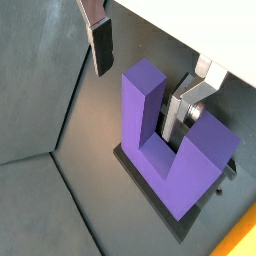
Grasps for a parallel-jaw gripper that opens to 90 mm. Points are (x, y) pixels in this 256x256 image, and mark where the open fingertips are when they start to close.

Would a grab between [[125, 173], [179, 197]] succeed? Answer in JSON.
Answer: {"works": false, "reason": "finger_hits_object"}

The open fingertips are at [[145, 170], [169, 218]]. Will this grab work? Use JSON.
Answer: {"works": false, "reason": "too_narrow"}

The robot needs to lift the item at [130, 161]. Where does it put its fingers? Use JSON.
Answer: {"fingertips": [[179, 127], [220, 197]]}

